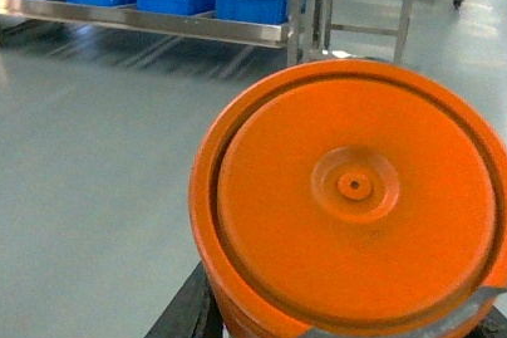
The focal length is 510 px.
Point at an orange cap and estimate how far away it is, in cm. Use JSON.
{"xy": [359, 200], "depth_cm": 6.5}
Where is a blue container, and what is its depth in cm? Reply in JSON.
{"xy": [236, 5], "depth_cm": 238.4}
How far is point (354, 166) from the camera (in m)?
0.067
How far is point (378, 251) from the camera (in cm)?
6.3
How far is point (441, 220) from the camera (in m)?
0.064
